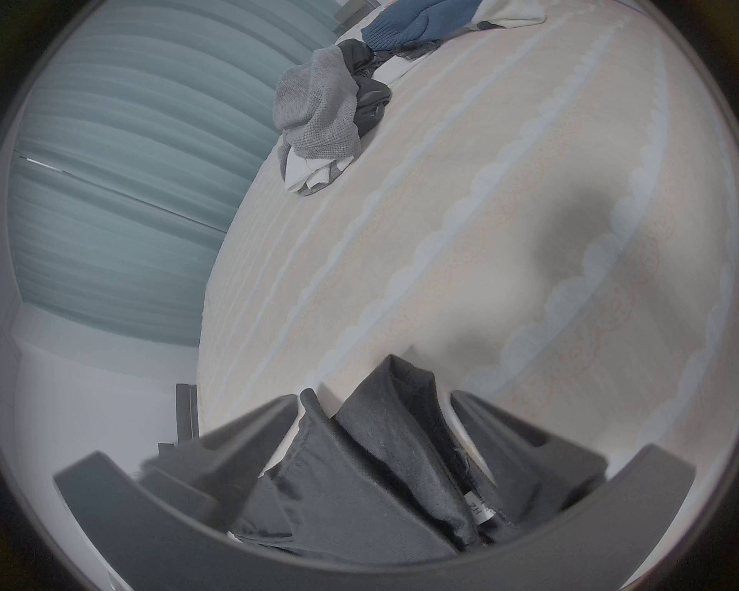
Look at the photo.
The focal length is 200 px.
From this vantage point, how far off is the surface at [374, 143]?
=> 192 mm
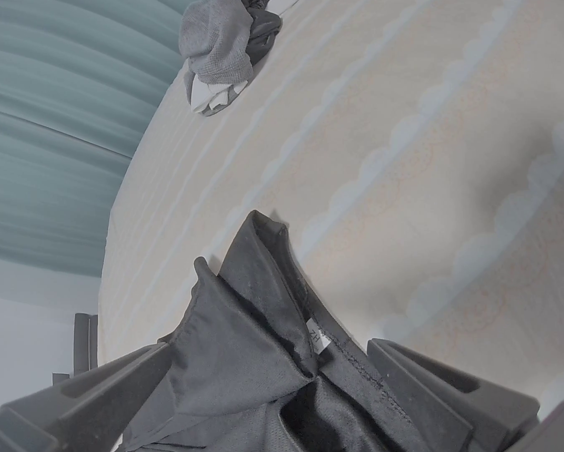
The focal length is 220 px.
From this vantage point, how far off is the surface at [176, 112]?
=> 546 mm
